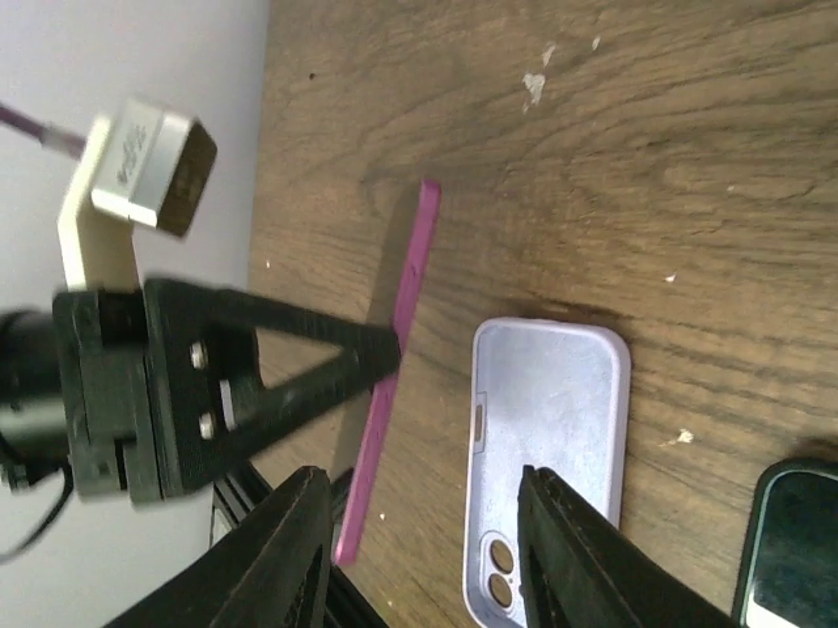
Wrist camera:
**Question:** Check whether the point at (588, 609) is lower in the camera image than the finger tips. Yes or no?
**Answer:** yes

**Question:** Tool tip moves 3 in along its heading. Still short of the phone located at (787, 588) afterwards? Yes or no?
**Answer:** no

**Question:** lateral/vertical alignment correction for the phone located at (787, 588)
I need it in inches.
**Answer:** right 4.2, then down 2.5

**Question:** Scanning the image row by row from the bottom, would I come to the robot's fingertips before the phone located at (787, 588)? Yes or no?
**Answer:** no

